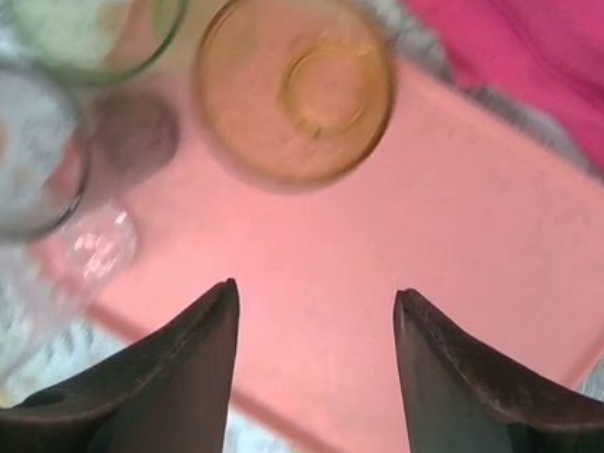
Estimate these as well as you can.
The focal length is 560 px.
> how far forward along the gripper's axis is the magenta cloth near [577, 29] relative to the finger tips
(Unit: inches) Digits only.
8.0
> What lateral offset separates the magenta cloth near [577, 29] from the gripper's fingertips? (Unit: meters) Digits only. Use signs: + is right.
0.142
